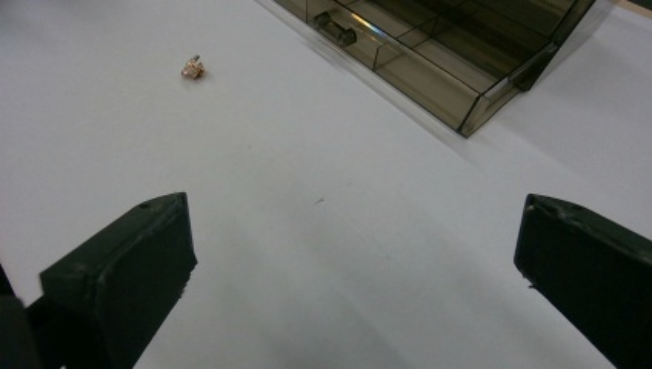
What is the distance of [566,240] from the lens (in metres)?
0.07

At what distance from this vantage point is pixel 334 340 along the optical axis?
0.13m

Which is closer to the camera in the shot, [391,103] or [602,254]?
[602,254]

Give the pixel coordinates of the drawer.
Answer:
(431, 57)

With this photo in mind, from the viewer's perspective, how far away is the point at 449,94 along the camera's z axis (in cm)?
19.1

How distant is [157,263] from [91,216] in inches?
4.21

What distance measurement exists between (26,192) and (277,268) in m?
0.12

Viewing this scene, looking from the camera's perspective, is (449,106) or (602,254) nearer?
(602,254)

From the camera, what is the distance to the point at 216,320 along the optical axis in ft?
0.43

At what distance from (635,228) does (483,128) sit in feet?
0.30

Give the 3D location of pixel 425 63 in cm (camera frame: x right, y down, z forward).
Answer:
(5.7, -6.9, 19.2)

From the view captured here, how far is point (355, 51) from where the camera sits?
0.758 feet

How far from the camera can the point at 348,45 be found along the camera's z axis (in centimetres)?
22.4

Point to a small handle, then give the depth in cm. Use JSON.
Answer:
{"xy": [335, 29], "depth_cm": 22.6}

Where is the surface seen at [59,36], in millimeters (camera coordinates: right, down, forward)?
(-177, -99, 221)

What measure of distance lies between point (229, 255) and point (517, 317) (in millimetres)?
126

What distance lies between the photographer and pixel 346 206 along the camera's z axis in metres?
0.17

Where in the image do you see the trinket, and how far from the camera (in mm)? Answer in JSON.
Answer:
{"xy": [191, 69], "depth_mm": 206}

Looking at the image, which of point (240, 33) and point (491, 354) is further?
point (240, 33)

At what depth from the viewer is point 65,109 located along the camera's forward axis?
0.604 ft
